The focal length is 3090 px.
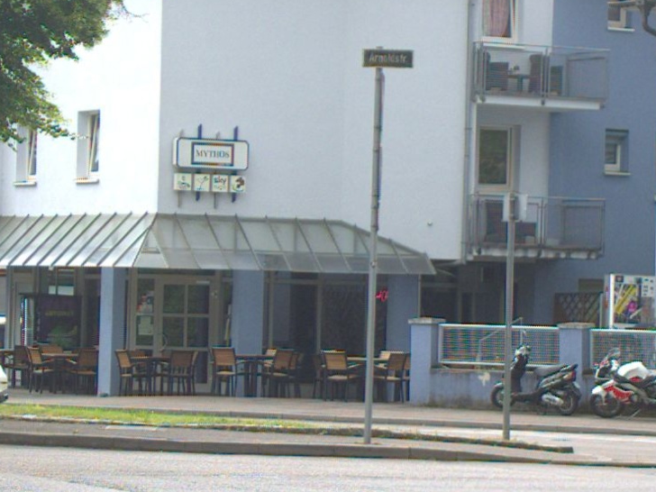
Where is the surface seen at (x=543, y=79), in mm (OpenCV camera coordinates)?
(4192, -3209, 60775)

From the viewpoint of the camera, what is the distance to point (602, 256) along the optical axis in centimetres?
5963

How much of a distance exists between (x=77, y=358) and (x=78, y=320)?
3594 mm

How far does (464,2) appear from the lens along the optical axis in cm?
5871

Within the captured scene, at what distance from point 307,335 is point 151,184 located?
9.22 m

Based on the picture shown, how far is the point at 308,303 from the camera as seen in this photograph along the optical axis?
65825 mm

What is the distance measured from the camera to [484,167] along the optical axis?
5874 cm

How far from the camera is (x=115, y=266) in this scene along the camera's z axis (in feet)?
208

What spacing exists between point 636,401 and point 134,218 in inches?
498

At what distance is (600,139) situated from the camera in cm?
6130

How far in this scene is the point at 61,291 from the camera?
214 ft

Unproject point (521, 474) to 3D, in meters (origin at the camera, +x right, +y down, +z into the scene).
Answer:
(1.87, 2.19, 30.00)

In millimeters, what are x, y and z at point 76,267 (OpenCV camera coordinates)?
(-5455, 449, 66854)

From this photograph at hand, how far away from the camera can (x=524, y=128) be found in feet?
200

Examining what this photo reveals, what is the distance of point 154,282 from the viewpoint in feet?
202

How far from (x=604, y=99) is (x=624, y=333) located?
9.97 metres
